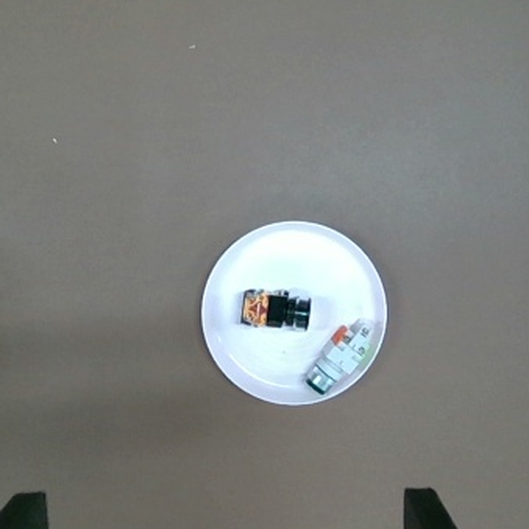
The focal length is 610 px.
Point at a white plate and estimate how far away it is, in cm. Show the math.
Position in the image: (309, 259)
Endpoints: (202, 313), (386, 313)
Size in pixels = 386 - 202 = 184 px
Actual size ≈ 18.5 cm
Distance from the camera = focal length × actual size / size in pixels = 610 × 18.5 / 184 = 61.3 cm
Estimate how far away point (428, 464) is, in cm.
63.1
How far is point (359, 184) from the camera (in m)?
0.611
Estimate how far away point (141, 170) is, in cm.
61.1
